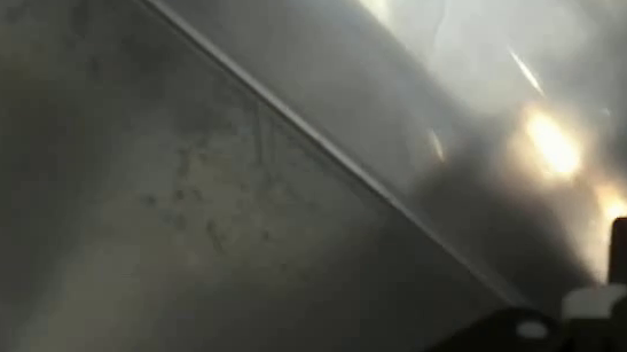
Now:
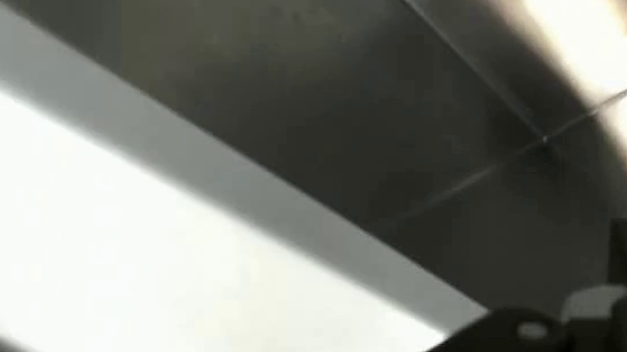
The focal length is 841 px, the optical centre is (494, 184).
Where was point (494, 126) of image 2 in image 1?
hidden
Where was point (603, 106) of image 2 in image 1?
out of view
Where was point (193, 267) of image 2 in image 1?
out of view
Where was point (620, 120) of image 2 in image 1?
out of view
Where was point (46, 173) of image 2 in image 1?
out of view
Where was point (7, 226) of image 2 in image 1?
out of view
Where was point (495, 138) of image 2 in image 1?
out of view
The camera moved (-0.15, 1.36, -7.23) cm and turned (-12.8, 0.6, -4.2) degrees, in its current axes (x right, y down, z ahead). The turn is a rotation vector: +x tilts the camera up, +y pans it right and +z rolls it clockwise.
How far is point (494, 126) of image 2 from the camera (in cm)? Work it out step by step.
Same point in image 1: hidden, so can't triangulate
Estimated depth ≈ 41.0 cm
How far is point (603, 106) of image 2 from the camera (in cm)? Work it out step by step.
Same point in image 1: out of view, so can't triangulate
Estimated depth ≈ 41.7 cm
